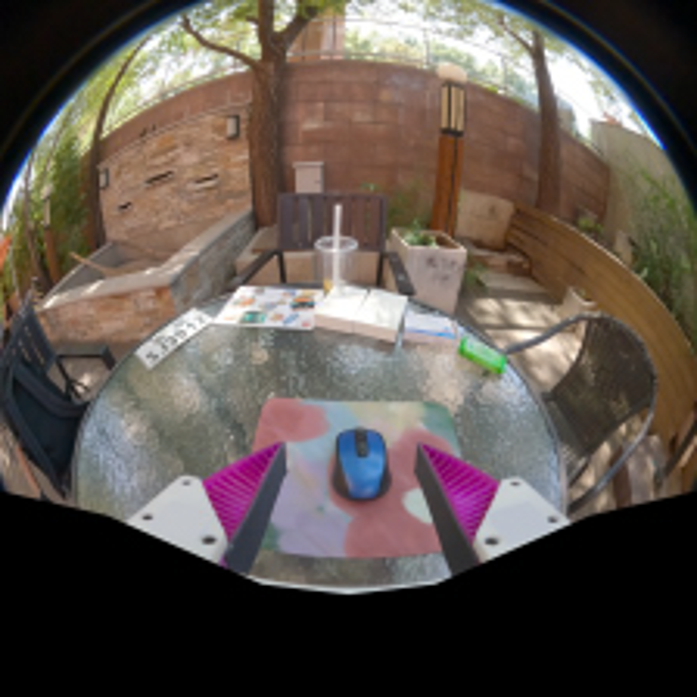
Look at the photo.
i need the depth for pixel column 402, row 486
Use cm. 27.3 cm
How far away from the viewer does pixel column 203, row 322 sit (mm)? 497 mm
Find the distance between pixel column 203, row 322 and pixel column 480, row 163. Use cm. 355.3 cm
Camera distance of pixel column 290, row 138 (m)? 2.350 m
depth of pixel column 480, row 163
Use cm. 248.0 cm
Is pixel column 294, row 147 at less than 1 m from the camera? nope
